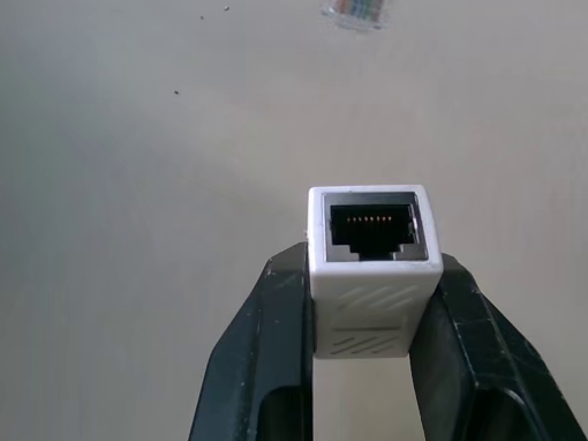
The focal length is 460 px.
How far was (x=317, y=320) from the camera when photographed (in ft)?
0.263

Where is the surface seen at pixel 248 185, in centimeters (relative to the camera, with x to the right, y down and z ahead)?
(-1.3, -1.0, 13.4)

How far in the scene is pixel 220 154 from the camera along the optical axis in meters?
0.139

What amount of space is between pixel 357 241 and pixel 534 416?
37 mm

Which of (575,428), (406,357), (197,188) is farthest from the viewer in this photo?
(197,188)

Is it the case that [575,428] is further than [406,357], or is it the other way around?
[406,357]

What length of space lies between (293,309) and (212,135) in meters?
0.085

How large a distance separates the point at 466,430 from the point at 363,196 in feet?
0.131

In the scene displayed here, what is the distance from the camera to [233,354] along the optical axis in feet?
0.213

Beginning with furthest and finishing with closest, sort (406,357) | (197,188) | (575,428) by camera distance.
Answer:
(197,188) → (406,357) → (575,428)

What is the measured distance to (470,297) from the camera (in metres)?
0.073

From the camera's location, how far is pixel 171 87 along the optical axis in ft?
0.486

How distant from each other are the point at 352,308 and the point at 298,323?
0.013m

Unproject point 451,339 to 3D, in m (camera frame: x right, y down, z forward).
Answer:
(0.023, 0.018, 0.065)

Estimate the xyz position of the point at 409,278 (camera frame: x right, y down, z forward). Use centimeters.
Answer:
(1.9, 0.9, 7.2)

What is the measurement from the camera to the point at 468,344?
0.063 meters

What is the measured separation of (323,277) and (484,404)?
29mm

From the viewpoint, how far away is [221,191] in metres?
0.132

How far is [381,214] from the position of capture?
0.079 metres

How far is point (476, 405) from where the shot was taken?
60mm

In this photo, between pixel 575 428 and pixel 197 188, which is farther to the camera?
pixel 197 188
